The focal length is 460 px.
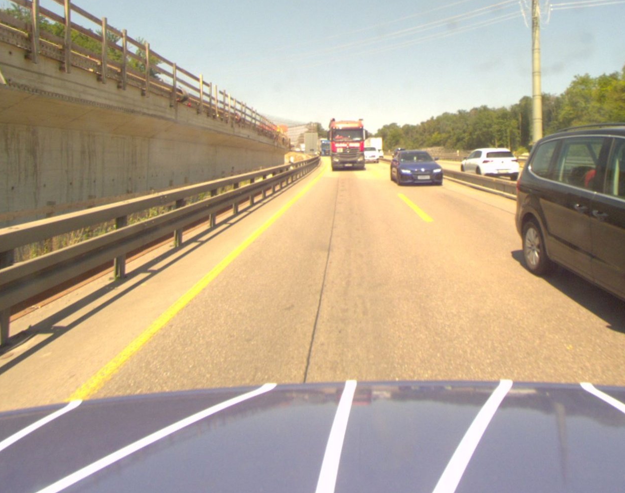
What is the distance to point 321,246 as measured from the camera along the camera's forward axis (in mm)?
8220

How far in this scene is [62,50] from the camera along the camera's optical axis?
9.96 metres

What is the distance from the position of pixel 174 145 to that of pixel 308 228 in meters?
12.6

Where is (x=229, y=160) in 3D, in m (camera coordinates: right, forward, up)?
(-5.45, 30.77, 5.87)

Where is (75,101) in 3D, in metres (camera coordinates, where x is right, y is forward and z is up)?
(-5.60, 10.93, 3.46)

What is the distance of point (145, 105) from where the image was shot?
48.1 ft

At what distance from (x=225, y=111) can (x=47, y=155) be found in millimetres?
13346

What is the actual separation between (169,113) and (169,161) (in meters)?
3.49

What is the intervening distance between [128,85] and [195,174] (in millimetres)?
10193

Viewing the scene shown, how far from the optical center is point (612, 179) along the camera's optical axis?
3.62m

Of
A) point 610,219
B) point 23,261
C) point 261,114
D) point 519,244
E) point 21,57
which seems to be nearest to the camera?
point 610,219

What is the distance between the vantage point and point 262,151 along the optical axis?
4534 cm

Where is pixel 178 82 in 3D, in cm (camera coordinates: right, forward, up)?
(-509, 1709, 626)

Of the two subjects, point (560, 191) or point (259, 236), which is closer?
point (560, 191)

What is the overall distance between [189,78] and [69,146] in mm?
7037

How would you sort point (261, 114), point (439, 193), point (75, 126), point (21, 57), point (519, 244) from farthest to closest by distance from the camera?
point (261, 114)
point (439, 193)
point (75, 126)
point (21, 57)
point (519, 244)

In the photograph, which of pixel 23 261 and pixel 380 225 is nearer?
pixel 23 261

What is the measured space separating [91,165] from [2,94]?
527 centimetres

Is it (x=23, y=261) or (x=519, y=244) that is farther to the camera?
(x=519, y=244)

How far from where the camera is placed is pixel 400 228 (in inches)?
375

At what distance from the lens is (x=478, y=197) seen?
14.2 metres

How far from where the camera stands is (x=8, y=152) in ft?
34.5

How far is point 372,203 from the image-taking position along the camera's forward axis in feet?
45.1
